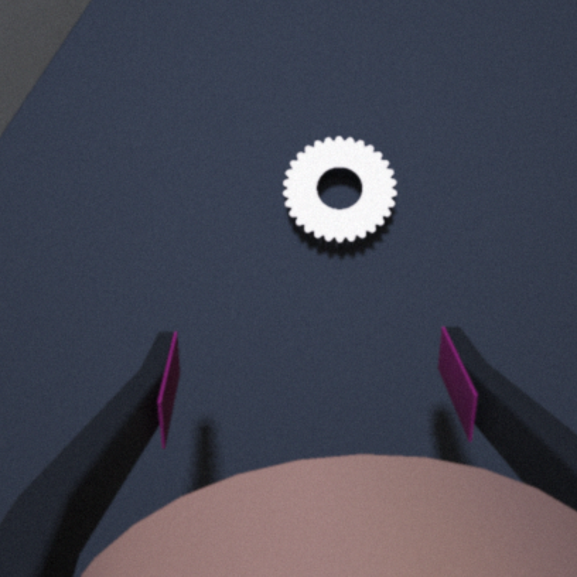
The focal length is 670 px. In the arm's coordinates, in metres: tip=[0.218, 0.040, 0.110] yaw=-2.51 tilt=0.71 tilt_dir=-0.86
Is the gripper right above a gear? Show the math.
Gear: at (347, 167)
Where the gripper would land, going straight down: (312, 370)
Offset right in the image ≈ 0.014 m
Offset up in the image ≈ 0.064 m
Image right, in the arm's axes = (cos(yaw), sin(yaw)) = (cos(-2.51), sin(-2.51)) = (-0.807, -0.590)
Image up, in the arm's axes = (-sin(yaw), cos(yaw)) = (0.590, -0.807)
Move = offset right × image right + offset up × image up = 0.014 × (-0.807, -0.590) + 0.064 × (0.590, -0.807) = (0.026, -0.060) m
Goal = tip + move = (0.218, 0.040) + (0.026, -0.060) = (0.244, -0.020) m
Distance to move = √(0.026² + (-0.060)²) = 0.065 m
Lined up (within 0.02 m)? 0.065 ≥ 0.02, so no
